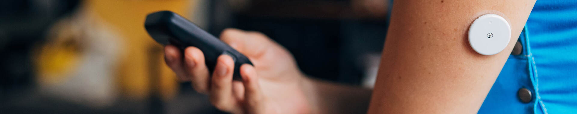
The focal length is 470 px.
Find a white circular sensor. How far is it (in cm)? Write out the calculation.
Pixel: (489, 34)
Opposite edges: (471, 46), (508, 22)
Span in the image = sqrt((508 - 471)^2 + (46 - 22)^2) = 44 px
Real span ≈ 3.1 cm
Distance = focal length * real span / span in the image = 470 * 3.1 / 44 = 33.1 cm
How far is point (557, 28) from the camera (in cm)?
35.5
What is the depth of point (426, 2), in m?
0.33
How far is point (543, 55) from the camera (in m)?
0.36
